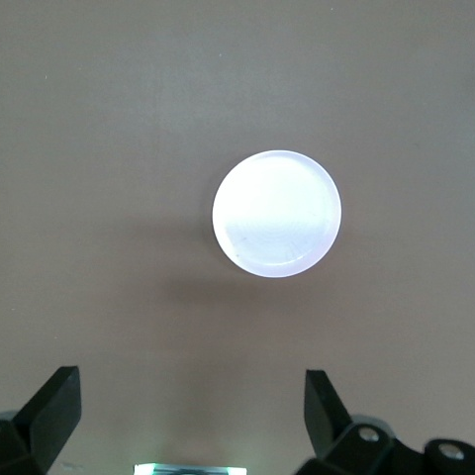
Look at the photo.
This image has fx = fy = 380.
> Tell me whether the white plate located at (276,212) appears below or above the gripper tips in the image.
Above
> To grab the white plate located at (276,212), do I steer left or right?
Right
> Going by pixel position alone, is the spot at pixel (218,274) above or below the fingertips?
Above
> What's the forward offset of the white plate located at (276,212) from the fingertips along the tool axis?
409 millimetres
